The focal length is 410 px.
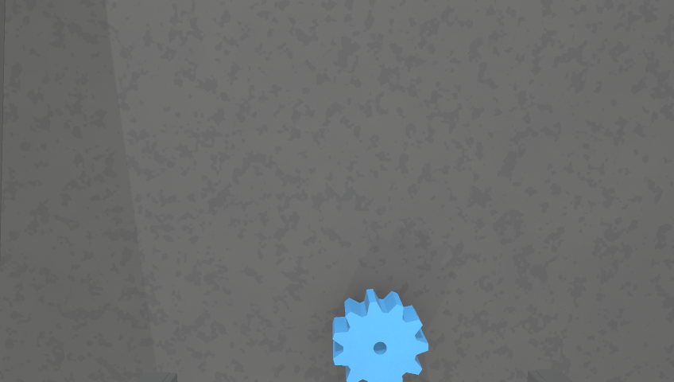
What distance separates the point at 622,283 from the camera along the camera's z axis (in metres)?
0.227

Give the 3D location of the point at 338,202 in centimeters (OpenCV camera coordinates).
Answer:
(0.1, 0.6, 22.0)

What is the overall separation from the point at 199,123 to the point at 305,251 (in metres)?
0.089

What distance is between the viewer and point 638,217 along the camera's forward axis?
22.3 cm

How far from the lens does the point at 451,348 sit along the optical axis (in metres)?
0.230

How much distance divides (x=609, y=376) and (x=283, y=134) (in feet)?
0.756

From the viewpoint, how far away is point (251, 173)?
21.8 cm

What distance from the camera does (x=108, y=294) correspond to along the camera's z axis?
0.736 feet

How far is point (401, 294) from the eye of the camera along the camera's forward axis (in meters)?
0.227

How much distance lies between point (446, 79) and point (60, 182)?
0.212m

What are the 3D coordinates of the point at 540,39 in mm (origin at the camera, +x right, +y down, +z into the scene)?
(106, -79, 212)

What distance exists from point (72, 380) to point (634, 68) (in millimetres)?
351

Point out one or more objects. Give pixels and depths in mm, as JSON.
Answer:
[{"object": "gear", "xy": [374, 329], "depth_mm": 209}]

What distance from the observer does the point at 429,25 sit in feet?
0.689

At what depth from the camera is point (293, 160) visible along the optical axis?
8.55 inches
